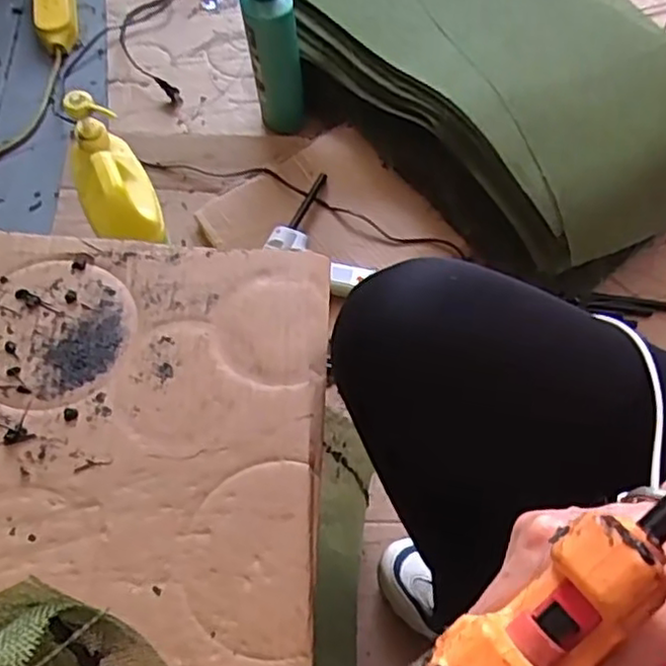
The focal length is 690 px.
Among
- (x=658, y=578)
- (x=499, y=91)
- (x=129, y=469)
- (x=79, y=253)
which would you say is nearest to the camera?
(x=658, y=578)

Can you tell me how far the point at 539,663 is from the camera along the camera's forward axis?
219 millimetres

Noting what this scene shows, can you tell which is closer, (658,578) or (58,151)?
(658,578)

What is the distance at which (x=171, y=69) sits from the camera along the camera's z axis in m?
1.127

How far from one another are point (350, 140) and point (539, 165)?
0.289 metres

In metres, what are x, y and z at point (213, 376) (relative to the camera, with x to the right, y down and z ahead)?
(-0.081, 0.030, 0.481)

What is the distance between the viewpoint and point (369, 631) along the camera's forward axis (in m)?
0.702

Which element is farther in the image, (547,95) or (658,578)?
(547,95)

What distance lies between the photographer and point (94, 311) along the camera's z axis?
509mm

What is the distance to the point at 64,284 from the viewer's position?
1.705 feet

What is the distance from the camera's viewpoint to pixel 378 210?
94.7cm

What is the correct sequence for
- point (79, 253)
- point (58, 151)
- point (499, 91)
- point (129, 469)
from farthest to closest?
point (58, 151) → point (499, 91) → point (79, 253) → point (129, 469)

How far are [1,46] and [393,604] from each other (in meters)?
1.030

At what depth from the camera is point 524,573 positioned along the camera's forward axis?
260mm

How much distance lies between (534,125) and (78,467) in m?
0.657

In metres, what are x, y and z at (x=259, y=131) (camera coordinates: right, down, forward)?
(-0.107, -0.297, 1.069)

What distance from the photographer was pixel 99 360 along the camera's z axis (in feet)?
1.604

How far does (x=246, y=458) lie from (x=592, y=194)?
56.3cm

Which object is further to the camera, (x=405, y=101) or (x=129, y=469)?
(x=405, y=101)

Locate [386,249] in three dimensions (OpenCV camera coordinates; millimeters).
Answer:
(71, -108, 919)

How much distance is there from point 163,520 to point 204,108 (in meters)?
0.805

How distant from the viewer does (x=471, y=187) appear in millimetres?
883

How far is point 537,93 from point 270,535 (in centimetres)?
67.6
